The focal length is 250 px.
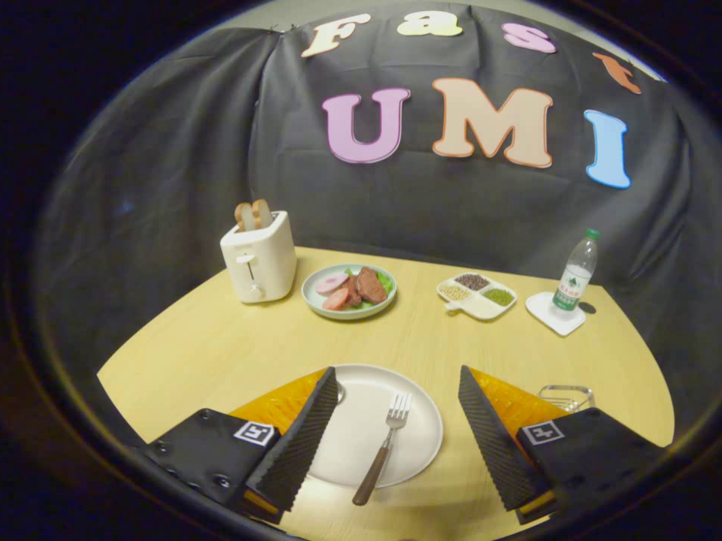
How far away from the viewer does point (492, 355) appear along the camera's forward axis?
1.179 feet

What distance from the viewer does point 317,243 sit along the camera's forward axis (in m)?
0.95

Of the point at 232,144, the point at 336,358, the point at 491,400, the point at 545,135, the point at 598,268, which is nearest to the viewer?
the point at 491,400

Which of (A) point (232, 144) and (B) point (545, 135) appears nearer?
(B) point (545, 135)

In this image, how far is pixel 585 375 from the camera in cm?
25.9

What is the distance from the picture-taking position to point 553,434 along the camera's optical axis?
44mm

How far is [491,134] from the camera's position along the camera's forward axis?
526 millimetres

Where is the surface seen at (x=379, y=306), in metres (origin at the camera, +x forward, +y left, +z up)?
(0.474, -0.035, -0.079)

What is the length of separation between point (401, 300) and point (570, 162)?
0.67 metres

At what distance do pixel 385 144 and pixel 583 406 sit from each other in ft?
2.89

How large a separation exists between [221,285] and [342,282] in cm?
36.0

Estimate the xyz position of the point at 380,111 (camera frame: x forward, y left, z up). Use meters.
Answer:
(0.621, -0.031, 0.574)

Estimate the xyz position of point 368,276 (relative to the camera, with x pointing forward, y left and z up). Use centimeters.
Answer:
(58.1, -1.8, -1.5)

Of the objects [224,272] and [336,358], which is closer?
[336,358]

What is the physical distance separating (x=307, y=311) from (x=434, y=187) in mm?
528

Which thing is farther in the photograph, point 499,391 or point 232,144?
point 232,144

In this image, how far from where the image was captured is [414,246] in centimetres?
79.0

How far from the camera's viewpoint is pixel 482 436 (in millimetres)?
77

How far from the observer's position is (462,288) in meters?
0.55

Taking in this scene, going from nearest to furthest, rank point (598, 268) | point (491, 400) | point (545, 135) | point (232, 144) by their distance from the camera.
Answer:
1. point (491, 400)
2. point (545, 135)
3. point (598, 268)
4. point (232, 144)

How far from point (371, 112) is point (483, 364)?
2.738 feet

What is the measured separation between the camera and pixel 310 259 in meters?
0.77

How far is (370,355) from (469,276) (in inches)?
14.62
